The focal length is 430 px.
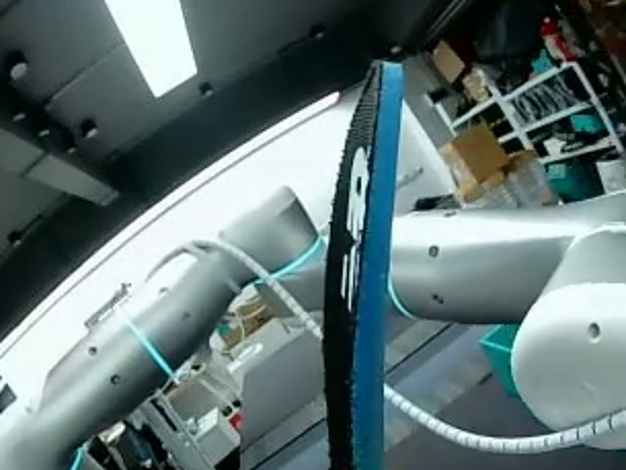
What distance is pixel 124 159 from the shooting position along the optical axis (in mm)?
4757

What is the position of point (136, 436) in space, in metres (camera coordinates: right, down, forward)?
(-1.053, 1.087, 2.135)

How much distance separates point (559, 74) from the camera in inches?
115.52

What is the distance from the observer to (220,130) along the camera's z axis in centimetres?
489.6

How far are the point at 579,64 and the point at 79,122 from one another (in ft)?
13.899

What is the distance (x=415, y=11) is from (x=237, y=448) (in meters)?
4.548

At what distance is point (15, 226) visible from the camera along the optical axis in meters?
4.263

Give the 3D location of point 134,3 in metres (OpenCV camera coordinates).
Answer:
(-0.747, -0.973, 1.481)

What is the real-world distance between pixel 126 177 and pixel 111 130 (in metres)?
0.776

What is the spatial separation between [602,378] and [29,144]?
337.6 centimetres

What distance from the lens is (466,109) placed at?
15.775ft

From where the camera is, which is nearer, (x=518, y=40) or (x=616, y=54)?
(x=616, y=54)

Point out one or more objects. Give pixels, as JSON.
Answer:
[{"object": "white logo", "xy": [356, 198]}]

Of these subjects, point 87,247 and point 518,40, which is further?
point 87,247

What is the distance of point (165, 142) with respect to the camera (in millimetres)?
4823

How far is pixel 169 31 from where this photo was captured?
6.088ft

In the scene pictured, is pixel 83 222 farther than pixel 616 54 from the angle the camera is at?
Yes

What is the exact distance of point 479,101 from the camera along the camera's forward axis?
4.430m
